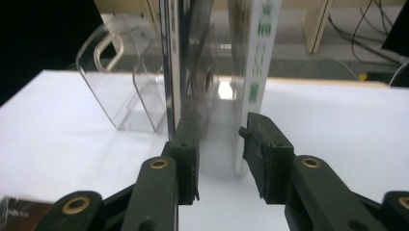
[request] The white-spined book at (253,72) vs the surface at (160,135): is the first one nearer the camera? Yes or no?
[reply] Yes
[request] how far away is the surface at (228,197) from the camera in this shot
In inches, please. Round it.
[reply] The distance between the lens and the surface at (228,197) is 11in.
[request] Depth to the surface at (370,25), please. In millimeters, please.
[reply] Seen from the camera, the surface at (370,25) lies at a depth of 1709mm.
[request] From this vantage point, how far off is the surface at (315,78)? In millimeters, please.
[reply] The camera is separated from the surface at (315,78) by 1393mm.
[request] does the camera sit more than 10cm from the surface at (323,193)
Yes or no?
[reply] No
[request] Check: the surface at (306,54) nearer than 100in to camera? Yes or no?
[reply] Yes
